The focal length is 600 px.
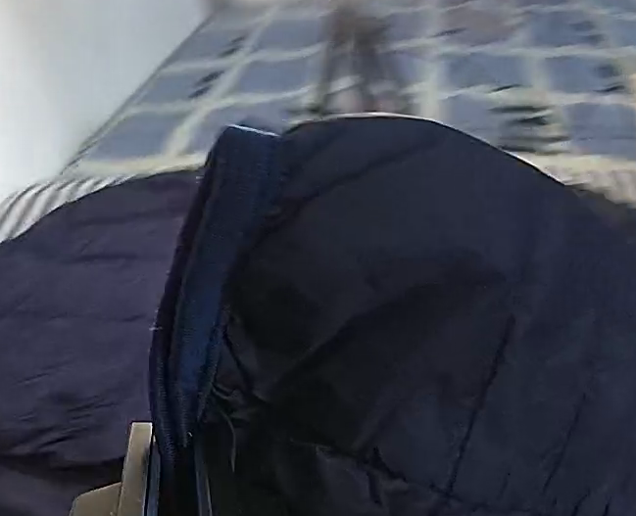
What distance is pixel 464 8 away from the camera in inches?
34.42

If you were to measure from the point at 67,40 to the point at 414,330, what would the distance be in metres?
0.683

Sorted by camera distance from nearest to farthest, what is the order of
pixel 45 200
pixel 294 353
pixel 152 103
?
pixel 294 353 → pixel 45 200 → pixel 152 103

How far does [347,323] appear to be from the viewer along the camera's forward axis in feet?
0.448

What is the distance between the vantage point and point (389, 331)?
14.0 cm

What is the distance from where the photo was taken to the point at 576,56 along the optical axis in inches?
27.97

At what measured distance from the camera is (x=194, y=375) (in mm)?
106

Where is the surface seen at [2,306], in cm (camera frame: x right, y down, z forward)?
(-24.8, 3.8, 43.0)

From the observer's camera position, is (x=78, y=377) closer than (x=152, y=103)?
Yes

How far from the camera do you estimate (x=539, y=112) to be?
1.999ft

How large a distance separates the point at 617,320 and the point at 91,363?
32.9 cm

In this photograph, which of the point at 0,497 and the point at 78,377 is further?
the point at 78,377

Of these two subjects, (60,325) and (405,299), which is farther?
(60,325)

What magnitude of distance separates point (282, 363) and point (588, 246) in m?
0.101

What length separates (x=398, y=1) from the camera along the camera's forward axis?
0.924 m

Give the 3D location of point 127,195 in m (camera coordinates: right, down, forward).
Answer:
(-0.168, -0.057, 0.518)

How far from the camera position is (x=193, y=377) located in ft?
0.347

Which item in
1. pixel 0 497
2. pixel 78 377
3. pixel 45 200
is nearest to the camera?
pixel 0 497

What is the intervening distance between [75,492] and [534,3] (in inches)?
36.21

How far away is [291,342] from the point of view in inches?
5.16

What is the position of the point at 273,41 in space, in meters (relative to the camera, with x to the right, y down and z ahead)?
(-0.055, -0.321, 0.858)

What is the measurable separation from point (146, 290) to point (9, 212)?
0.743 ft

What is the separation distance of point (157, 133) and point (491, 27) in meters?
0.498
